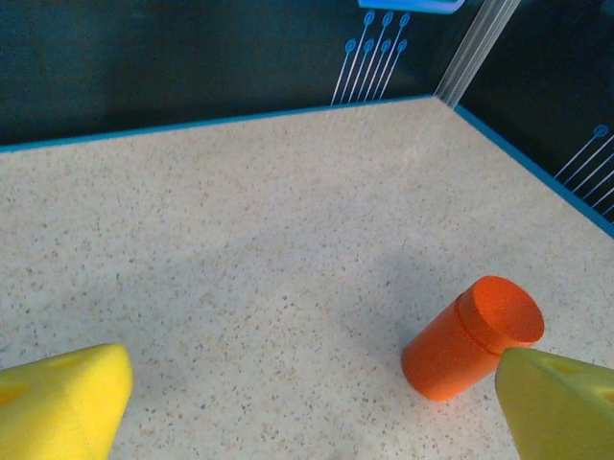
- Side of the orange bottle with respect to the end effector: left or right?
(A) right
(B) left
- (A) right
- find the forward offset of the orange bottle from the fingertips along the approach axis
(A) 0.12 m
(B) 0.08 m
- (A) 0.12 m
